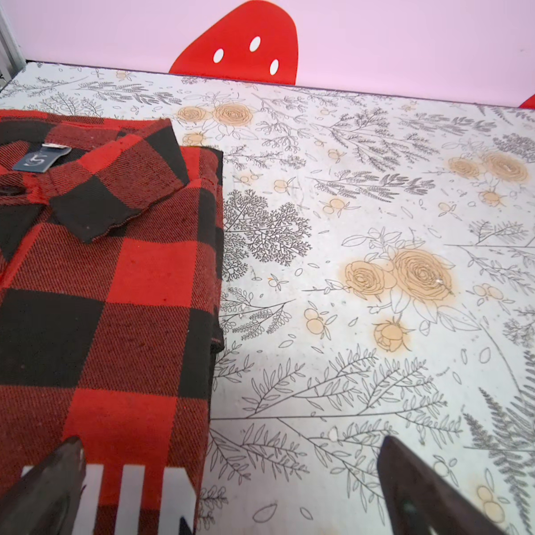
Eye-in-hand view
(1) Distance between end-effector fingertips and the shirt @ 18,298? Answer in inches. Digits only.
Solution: 4.4
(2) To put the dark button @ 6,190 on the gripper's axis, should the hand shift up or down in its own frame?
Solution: up
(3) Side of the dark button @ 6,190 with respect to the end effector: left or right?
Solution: left
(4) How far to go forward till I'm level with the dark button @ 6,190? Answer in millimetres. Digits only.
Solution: 100
